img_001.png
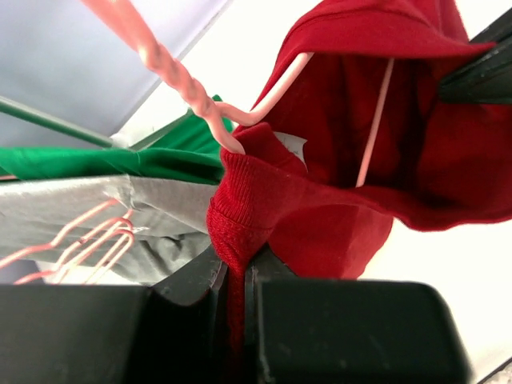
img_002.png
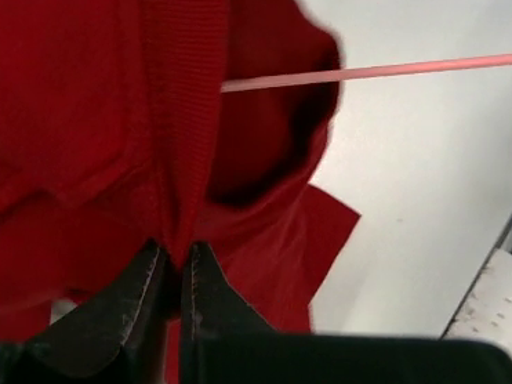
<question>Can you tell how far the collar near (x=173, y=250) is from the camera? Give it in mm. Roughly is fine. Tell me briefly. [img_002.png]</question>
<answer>128mm or so.</answer>
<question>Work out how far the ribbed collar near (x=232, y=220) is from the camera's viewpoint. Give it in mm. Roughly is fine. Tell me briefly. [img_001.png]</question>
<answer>Somewhere near 96mm.</answer>
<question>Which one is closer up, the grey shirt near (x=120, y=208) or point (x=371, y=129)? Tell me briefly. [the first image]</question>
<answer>Looks like point (x=371, y=129).</answer>
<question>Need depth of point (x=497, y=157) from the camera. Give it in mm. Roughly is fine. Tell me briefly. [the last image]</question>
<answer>The depth is 626mm.</answer>
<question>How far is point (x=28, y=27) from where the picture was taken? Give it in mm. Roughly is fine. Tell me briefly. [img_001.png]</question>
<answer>Point (x=28, y=27) sits about 469mm away.</answer>
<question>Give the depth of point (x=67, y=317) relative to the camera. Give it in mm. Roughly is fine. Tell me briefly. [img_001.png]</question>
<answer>Estimated at 32mm.</answer>
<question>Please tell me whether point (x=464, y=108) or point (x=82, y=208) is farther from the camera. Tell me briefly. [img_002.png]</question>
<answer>Point (x=464, y=108).</answer>
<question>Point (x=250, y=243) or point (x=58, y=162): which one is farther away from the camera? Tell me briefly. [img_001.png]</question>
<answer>Point (x=58, y=162) is the farther one.</answer>
